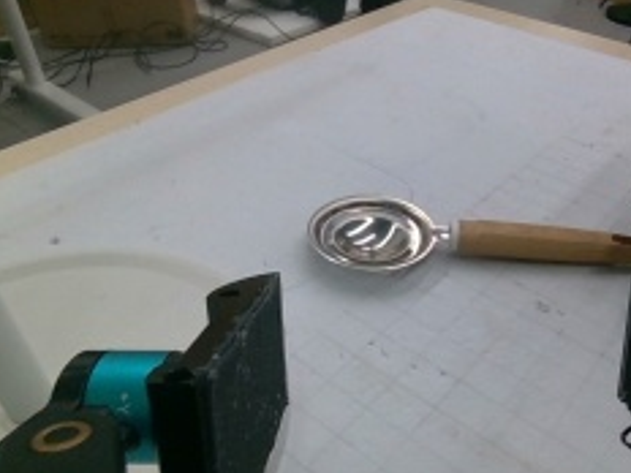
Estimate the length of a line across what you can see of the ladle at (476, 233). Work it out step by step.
Actual size ≈ 18.1 cm
Edges: (311, 233), (624, 233)
Apparent size = 624 - 311 = 313 px
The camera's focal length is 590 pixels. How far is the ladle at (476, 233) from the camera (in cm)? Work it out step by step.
Depth = focal length × actual size / apparent size = 590 × 18.1 / 313 = 34.1 cm
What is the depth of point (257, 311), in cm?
8.9
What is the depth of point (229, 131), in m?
0.448
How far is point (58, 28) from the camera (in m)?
2.091
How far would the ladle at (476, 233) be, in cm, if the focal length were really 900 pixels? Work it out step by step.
Depth = focal length × actual size / apparent size = 900 × 18.1 / 313 = 52.0 cm
